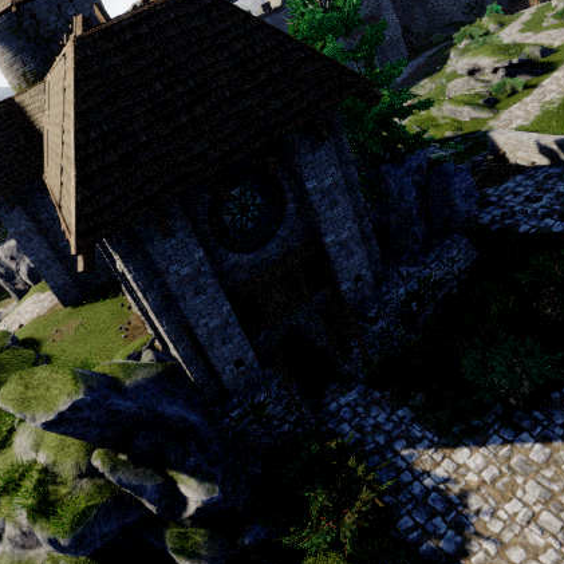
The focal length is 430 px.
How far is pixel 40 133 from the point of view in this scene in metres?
16.6

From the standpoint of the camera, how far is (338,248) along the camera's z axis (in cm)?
1086

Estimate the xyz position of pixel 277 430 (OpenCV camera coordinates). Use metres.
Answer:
(-0.18, 3.71, 11.24)

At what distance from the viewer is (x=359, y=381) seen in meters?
12.6

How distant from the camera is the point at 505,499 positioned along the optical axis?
32.3 feet

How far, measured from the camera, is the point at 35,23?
15254 millimetres

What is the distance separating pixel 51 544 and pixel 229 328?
5.86 metres

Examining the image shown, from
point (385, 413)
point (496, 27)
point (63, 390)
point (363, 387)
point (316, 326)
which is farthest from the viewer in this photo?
point (496, 27)

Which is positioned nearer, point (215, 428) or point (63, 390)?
point (63, 390)

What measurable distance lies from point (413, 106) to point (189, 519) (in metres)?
12.8

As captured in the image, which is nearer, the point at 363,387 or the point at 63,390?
the point at 63,390

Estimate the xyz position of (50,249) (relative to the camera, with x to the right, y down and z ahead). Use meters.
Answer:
(-10.44, -1.46, 18.02)

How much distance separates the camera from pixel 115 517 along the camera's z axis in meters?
9.25

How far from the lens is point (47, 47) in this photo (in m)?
15.7

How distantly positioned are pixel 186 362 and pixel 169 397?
89 cm

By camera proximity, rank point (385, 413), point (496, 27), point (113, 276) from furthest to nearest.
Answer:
point (496, 27) > point (113, 276) > point (385, 413)

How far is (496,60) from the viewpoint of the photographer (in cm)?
2757

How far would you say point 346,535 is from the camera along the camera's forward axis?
8881 millimetres

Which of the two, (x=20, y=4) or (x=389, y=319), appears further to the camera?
(x=20, y=4)

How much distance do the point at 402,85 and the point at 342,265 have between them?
137 ft

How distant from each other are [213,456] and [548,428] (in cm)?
746

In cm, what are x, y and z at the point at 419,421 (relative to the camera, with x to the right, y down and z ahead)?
(329, 337, 1139)

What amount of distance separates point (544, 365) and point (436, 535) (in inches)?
176
